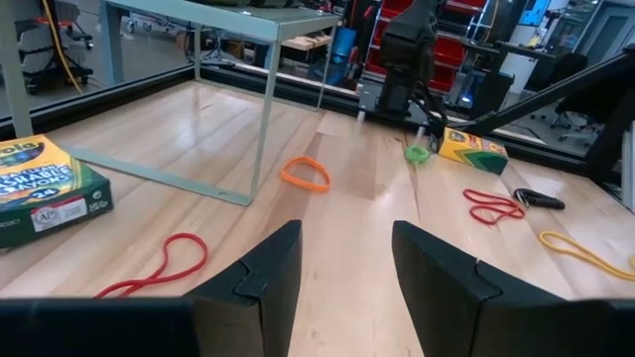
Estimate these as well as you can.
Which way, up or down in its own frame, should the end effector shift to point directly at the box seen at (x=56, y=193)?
down
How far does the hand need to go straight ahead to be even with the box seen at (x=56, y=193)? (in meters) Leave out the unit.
0.099
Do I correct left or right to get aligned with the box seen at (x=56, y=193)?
left
